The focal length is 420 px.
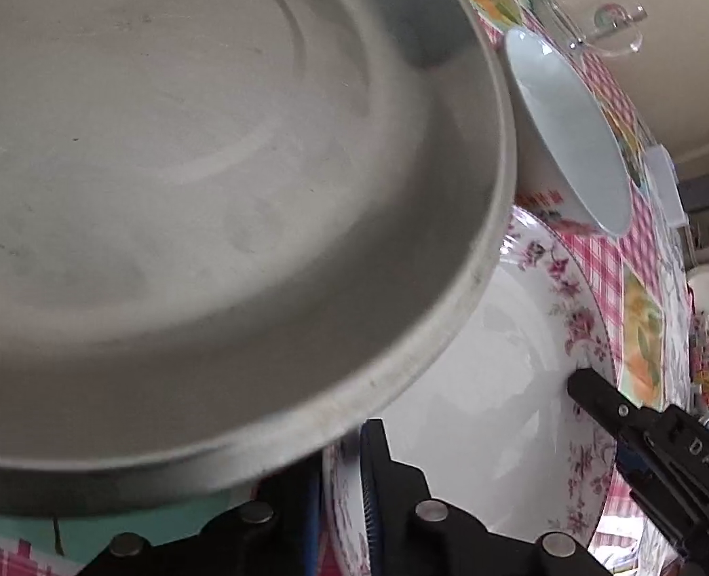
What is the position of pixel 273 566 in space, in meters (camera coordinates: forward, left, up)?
(0.062, 0.014, -0.050)

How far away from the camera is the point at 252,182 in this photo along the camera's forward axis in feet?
0.339

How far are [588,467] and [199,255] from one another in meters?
0.210

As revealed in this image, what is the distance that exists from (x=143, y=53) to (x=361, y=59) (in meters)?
0.076

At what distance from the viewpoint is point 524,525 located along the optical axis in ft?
0.536

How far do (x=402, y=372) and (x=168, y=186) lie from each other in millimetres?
66

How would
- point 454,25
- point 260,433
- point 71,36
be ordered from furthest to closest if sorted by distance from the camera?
point 454,25
point 71,36
point 260,433

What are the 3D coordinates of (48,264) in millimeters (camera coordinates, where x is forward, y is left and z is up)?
(70, 63, 6)

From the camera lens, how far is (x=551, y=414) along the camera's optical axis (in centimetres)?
19.0

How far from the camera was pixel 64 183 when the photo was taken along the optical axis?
7.3cm

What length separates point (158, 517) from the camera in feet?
0.302

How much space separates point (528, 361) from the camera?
0.602ft

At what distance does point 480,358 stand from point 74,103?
0.546ft

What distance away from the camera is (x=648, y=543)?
289mm

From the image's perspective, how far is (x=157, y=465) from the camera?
0.163ft

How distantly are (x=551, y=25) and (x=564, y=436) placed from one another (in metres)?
0.423

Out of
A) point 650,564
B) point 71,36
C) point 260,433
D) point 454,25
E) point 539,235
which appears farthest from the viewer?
point 650,564

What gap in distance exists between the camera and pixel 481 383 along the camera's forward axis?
6.43 inches

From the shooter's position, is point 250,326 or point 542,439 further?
point 542,439

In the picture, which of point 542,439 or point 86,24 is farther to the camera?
point 542,439

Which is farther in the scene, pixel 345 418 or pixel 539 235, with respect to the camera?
pixel 539 235

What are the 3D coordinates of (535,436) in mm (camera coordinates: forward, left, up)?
(180, -89, -70)

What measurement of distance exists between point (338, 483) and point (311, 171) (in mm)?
85
